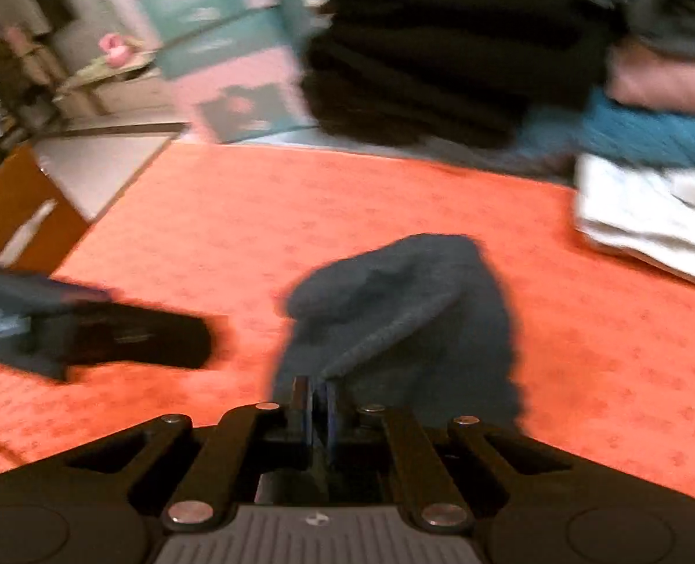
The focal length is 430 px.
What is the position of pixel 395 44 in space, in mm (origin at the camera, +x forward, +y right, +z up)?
(265, 35, 162)

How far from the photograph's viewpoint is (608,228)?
0.794 ft

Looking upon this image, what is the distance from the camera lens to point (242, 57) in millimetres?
396

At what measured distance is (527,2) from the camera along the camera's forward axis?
19.6 cm

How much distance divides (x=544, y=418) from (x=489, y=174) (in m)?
0.20

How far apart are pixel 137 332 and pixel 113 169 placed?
2814mm

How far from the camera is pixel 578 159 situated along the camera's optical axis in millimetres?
279

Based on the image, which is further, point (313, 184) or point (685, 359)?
point (313, 184)

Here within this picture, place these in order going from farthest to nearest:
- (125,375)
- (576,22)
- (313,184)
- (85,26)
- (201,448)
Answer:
(85,26)
(313,184)
(125,375)
(576,22)
(201,448)

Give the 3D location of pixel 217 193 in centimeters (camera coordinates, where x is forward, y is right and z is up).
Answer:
(42.9, -13.4, 9.2)

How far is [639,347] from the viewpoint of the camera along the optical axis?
8.75 inches

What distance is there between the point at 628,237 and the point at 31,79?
4.51 metres

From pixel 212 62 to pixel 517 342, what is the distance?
15.48 inches

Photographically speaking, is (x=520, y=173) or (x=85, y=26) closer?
(x=520, y=173)

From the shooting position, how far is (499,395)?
0.23m

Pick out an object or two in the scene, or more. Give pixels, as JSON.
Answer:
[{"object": "garment", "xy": [404, 295]}]

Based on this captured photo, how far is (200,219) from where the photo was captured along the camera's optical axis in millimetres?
411

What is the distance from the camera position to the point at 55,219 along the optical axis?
58.3cm
